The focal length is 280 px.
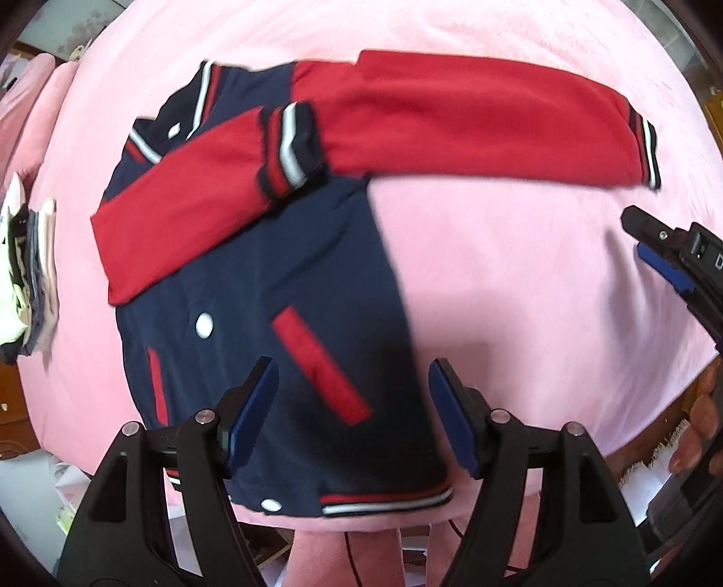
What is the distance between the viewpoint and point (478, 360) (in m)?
0.180

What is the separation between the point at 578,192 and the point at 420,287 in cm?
15.5

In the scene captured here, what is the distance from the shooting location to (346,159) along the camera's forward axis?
0.186 meters

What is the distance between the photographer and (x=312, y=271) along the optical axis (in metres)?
0.195

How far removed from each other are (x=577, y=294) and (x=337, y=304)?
18.2 centimetres

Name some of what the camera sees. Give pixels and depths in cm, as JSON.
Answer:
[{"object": "navy jacket", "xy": [289, 316], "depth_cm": 19.7}, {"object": "pink bed", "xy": [519, 280], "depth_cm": 17.3}]

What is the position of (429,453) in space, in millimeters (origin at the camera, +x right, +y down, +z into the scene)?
(54, 123, 180)

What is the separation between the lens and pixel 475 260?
7.04 inches

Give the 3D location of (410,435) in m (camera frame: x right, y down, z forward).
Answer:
(0.039, 0.106, 0.182)

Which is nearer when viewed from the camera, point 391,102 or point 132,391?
point 391,102

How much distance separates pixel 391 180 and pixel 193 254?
0.594 ft

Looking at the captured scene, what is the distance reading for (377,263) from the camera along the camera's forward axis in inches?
7.37

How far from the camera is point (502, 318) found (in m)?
0.176

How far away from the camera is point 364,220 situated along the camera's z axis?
0.621 ft

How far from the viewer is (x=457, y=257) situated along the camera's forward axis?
0.181 m

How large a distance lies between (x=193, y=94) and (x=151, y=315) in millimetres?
246

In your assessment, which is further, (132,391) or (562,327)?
(132,391)

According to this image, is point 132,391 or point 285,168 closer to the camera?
point 285,168
